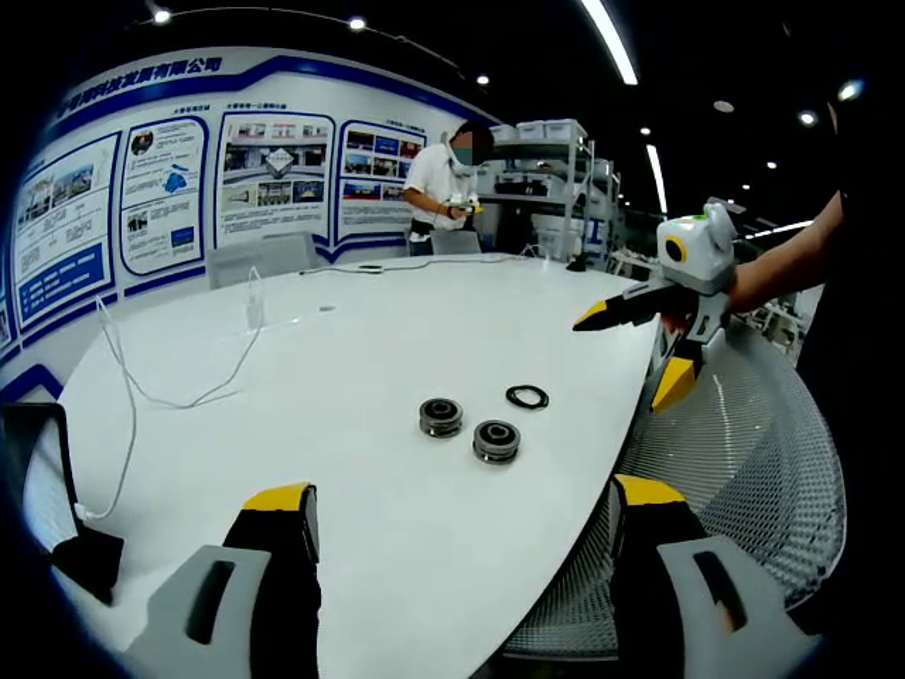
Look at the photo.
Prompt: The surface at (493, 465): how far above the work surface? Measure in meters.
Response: 0.000 meters

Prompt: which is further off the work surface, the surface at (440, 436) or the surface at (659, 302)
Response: the surface at (659, 302)

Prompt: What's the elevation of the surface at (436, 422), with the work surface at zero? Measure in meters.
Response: 0.018 meters

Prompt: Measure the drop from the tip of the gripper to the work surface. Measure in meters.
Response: 0.090 meters

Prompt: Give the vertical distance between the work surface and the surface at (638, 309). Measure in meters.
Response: 0.130 meters

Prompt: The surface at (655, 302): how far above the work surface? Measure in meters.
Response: 0.142 meters

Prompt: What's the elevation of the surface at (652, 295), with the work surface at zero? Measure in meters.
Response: 0.148 meters

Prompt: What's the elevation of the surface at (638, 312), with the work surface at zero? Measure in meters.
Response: 0.126 meters

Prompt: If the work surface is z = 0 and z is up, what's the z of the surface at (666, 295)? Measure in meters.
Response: 0.151 meters

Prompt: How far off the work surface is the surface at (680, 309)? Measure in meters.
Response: 0.141 meters

